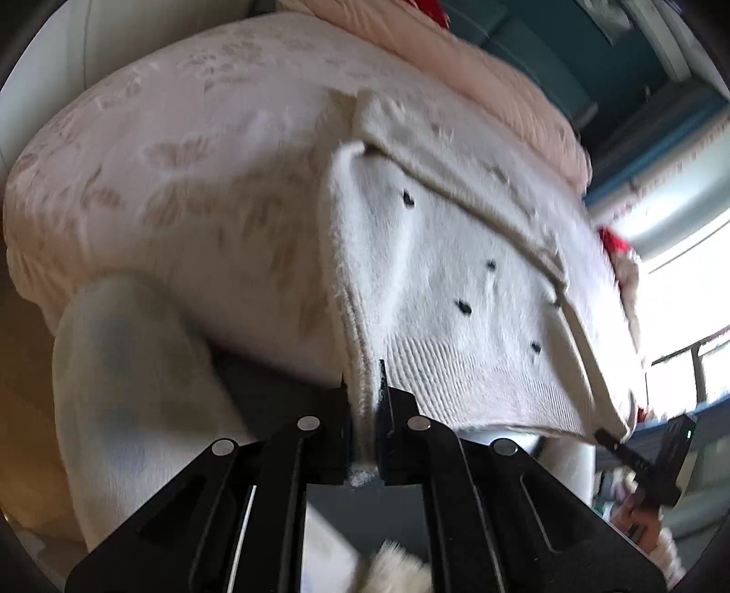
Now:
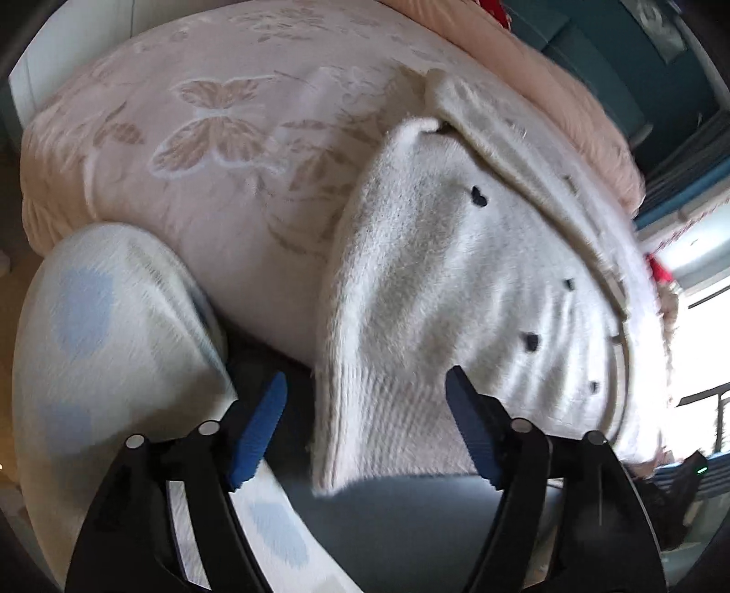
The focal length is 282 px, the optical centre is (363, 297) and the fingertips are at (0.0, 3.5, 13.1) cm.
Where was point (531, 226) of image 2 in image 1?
[451, 221]
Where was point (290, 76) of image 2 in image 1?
[234, 127]
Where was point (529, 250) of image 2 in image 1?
[449, 241]
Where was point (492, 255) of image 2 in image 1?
[419, 249]
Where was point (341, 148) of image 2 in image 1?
[279, 189]
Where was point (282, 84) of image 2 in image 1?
[227, 136]
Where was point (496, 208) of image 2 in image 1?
[420, 210]
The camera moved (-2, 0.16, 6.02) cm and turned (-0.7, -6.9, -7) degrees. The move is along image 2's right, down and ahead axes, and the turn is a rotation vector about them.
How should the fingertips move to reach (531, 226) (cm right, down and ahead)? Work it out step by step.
In image 1: (451, 221)
Lens distortion: too large to triangulate
Depth by eye ≈ 27.1 cm
Right of the camera ≈ 19.0 cm
Down from the camera ≈ -8.0 cm
From the fingertips = (right, down, depth) − fingertips = (19.0, -8.0, 27.1) − (0.0, 3.5, 13.1) = (19.0, -11.5, 14.0) cm
Would the fingertips close on that exact spot? no
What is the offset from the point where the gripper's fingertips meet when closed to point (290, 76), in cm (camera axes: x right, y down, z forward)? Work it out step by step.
In image 1: (234, 127)
Lens distortion: too large to triangulate
Depth by eye ≈ 19.6 cm
Right of the camera ≈ -6.7 cm
Down from the camera ≈ -20.5 cm
From the fingertips = (right, down, depth) − fingertips = (-6.7, -20.5, 19.6) − (0.0, 3.5, 13.1) = (-6.7, -24.0, 6.5) cm
Would the fingertips close on that exact spot? no
